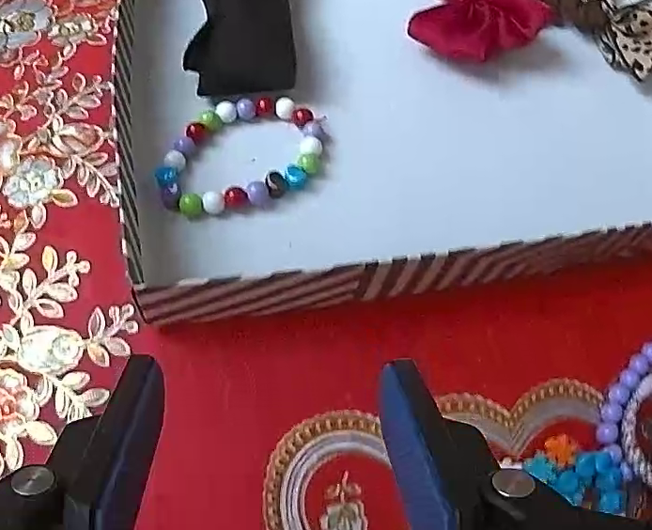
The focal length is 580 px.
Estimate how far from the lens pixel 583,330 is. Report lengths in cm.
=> 23.3 cm
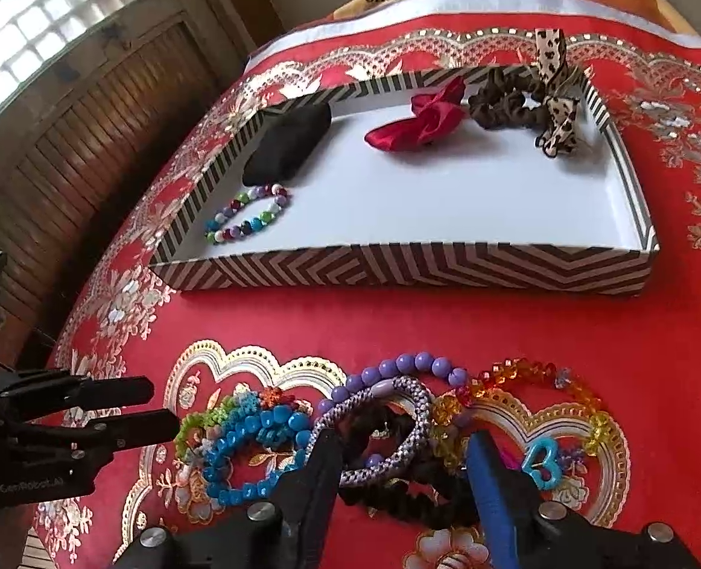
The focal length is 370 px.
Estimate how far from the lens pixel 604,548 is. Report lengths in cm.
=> 4.9 cm
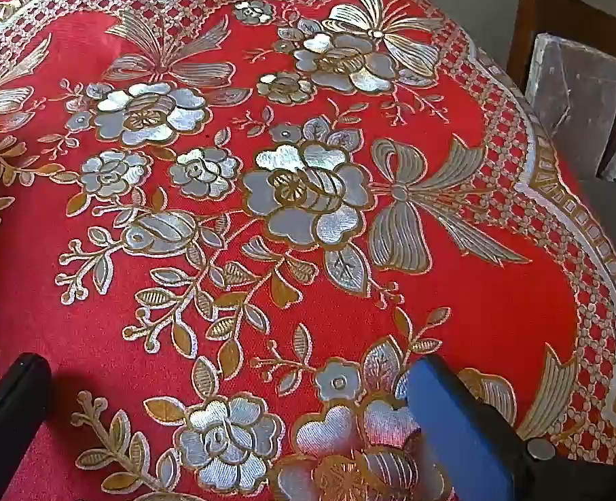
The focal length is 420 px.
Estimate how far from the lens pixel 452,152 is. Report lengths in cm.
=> 17.8 cm
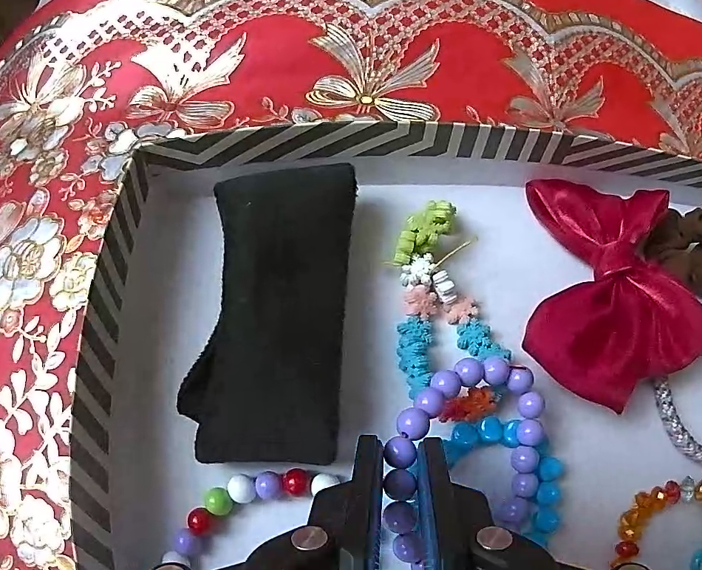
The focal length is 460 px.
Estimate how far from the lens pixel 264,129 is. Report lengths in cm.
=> 16.5 cm
